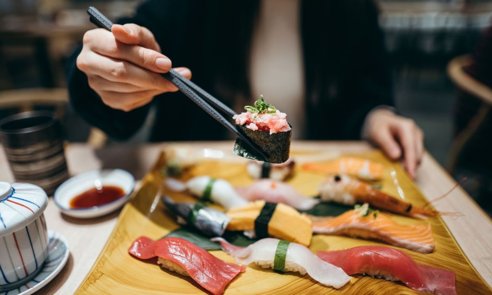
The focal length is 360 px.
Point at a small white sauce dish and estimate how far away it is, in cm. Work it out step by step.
Location: (89, 184)
Edge pixels: (55, 202), (134, 181)
Apparent size = sqrt((134 - 55)**2 + (202 - 181)**2) = 82 px
Physical size ~ 8.4 cm
Distance = focal length * physical size / apparent size = 360 * 8.4 / 82 = 36.9 cm
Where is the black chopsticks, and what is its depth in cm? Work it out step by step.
Location: (187, 87)
Edge pixels: (88, 7), (267, 155)
Apparent size = sqrt((267 - 88)**2 + (155 - 7)**2) = 232 px
Physical size ~ 18.9 cm
Distance = focal length * physical size / apparent size = 360 * 18.9 / 232 = 29.3 cm
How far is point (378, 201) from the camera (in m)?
0.363
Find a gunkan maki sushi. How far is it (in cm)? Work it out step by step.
Location: (264, 132)
Edge pixels: (249, 105), (280, 162)
Apparent size = sqrt((280 - 249)**2 + (162 - 105)**2) = 65 px
Physical size ~ 5.0 cm
Distance = focal length * physical size / apparent size = 360 * 5.0 / 65 = 27.7 cm
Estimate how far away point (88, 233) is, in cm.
32.5
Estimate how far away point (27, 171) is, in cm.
35.1
